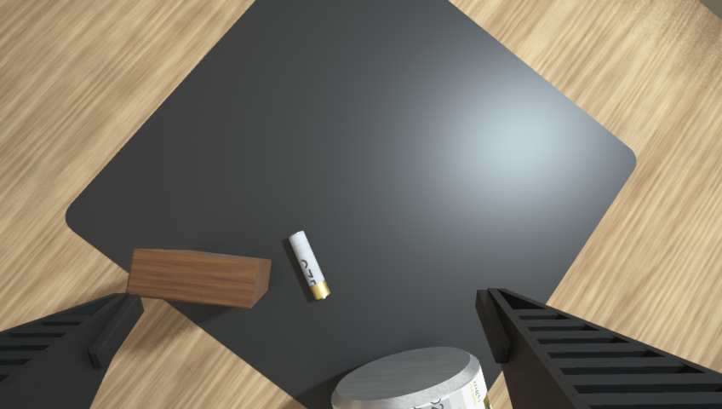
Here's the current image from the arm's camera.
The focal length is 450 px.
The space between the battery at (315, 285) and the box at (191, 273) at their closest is 1.5 cm.
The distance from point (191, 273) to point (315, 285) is 10.6 cm.
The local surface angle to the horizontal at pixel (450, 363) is 90°.
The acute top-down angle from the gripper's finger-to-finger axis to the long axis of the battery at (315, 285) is 67°.
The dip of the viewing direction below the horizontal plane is 80°.
